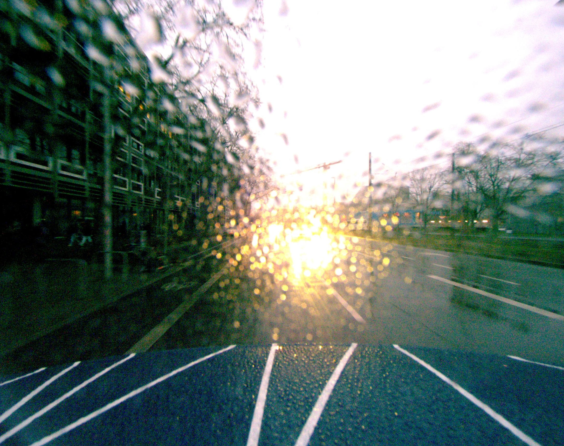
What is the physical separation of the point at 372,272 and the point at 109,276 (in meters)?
8.28

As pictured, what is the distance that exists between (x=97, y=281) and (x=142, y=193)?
18.9 m

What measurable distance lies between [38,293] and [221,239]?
20.7m

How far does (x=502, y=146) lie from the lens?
2244 inches

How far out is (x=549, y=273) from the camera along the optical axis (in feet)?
25.5

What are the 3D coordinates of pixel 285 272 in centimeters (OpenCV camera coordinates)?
(10, 178, 844)

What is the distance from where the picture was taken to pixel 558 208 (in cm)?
3643

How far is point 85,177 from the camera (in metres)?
16.0

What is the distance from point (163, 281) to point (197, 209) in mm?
37928

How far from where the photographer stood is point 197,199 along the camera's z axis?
43.3 meters

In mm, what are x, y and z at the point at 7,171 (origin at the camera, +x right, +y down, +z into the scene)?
(-13435, -2528, 11174)

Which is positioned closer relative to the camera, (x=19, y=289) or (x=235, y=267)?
(x=19, y=289)

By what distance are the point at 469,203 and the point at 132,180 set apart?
62.8m

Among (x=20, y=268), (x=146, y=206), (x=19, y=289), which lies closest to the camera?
(x=19, y=289)

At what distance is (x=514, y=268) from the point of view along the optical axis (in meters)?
8.30

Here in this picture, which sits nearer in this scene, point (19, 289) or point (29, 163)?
point (19, 289)

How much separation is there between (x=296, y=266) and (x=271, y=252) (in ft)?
16.4

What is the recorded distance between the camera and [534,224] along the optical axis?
130ft

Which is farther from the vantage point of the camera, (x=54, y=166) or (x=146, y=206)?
(x=146, y=206)

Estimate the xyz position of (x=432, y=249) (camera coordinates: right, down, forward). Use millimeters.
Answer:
(8460, 1520, 13612)

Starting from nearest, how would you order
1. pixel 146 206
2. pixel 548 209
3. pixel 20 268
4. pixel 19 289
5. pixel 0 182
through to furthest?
pixel 19 289 → pixel 20 268 → pixel 0 182 → pixel 146 206 → pixel 548 209

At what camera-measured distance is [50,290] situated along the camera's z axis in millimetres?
5975

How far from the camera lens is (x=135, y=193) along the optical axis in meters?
24.0
